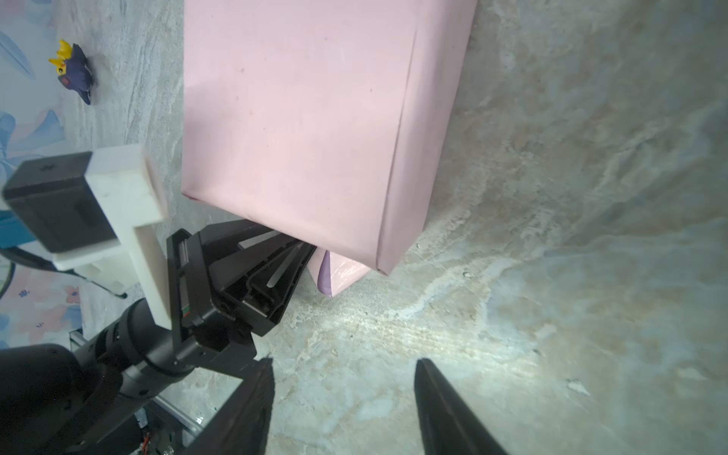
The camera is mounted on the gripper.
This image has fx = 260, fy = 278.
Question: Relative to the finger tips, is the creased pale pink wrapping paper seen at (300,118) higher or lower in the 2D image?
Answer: higher

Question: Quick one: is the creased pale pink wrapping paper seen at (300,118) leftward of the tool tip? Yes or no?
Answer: yes

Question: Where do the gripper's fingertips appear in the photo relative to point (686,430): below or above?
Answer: above

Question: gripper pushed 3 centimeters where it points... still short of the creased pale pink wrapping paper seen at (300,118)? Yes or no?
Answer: yes

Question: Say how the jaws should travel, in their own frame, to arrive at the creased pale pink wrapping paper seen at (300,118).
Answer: left 2.5 centimeters, up 7.7 centimeters, forward 7.1 centimeters

